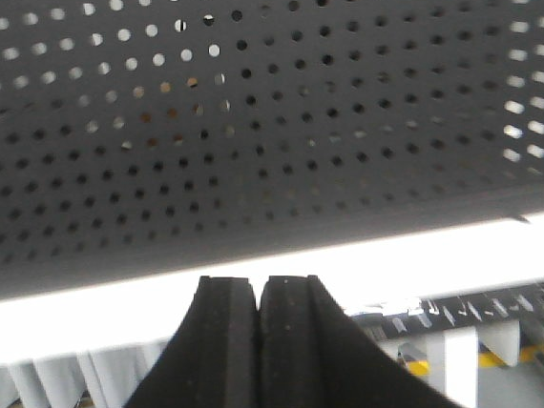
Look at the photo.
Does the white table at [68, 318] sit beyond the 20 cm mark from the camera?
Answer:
yes
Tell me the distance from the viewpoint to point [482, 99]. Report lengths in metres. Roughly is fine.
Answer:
roughly 0.30 m
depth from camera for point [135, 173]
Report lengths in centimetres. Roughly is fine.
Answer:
roughly 31 cm
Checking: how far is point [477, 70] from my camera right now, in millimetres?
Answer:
roughly 295 mm
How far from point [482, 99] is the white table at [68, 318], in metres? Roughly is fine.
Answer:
roughly 0.31 m
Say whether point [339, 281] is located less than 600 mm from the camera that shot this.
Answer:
yes
